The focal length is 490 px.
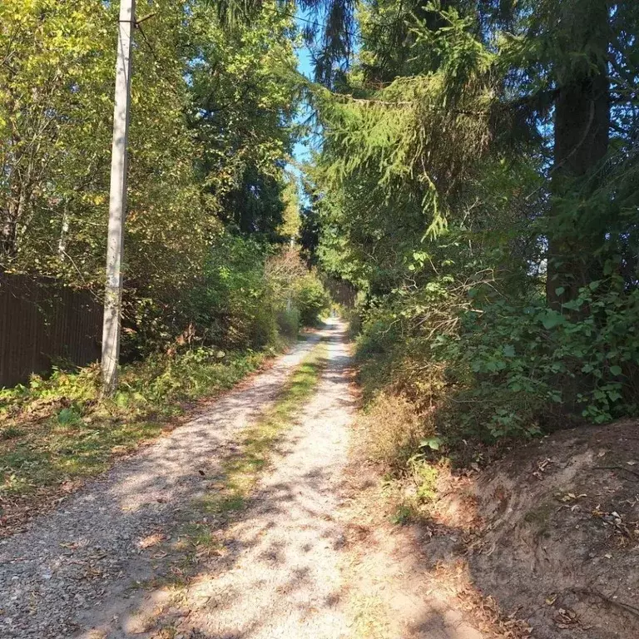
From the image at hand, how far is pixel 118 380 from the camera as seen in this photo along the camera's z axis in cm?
879

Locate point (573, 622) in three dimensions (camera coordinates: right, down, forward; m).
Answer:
(1.44, 1.72, 2.76)

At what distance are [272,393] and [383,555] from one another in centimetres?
743

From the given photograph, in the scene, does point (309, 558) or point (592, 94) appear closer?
point (309, 558)

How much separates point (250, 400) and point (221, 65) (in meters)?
12.4

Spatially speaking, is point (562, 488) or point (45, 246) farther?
point (45, 246)

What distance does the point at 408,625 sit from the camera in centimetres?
315

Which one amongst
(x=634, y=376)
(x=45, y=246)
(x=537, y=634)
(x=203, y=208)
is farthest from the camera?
(x=203, y=208)

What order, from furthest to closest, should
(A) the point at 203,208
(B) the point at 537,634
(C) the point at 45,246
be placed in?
1. (A) the point at 203,208
2. (C) the point at 45,246
3. (B) the point at 537,634

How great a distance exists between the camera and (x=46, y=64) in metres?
7.26

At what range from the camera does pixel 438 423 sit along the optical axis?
223 inches

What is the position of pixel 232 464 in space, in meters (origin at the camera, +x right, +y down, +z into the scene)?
(-1.08, 1.81, 6.07)

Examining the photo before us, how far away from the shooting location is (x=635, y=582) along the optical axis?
2693 mm

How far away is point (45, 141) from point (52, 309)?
9.99 ft

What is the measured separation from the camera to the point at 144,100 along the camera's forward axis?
30.8 feet

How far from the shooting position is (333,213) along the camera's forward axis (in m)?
15.7

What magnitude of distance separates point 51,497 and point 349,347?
21635 mm

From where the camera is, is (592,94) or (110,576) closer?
(110,576)

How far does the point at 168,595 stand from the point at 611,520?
9.76 feet

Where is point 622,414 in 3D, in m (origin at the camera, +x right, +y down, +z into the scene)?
(2.71, 0.85, 4.36)

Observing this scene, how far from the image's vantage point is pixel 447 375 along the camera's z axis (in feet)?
23.2

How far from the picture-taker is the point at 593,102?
502 cm

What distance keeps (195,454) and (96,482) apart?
54.4 inches
